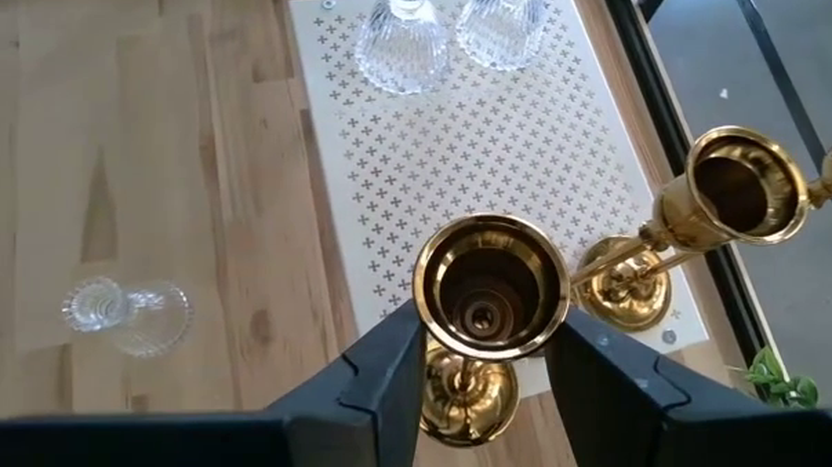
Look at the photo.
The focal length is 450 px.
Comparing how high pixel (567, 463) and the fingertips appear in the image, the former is lower.
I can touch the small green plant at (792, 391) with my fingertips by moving 28 centimetres right, 19 centimetres down and 21 centimetres forward.
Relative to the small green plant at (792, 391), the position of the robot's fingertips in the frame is higher.
